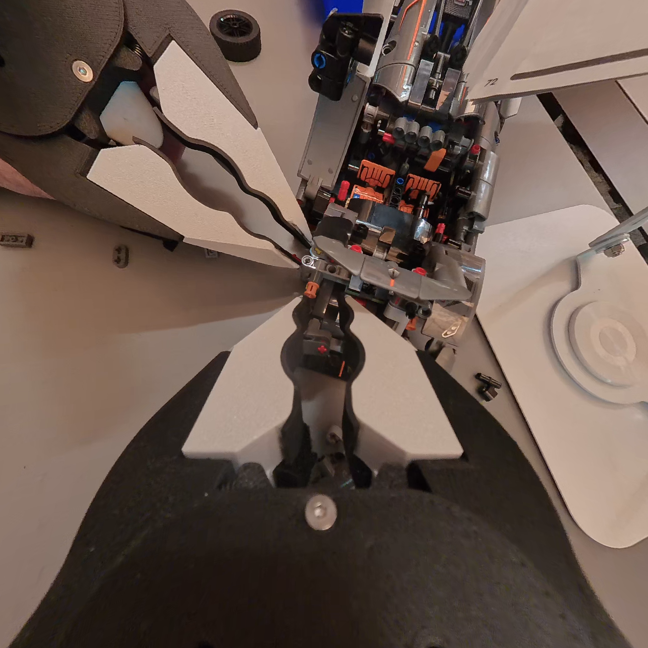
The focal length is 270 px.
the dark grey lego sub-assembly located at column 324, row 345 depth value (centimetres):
14.4
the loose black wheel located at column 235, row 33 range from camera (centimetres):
23.7
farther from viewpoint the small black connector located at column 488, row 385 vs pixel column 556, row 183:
pixel column 556, row 183
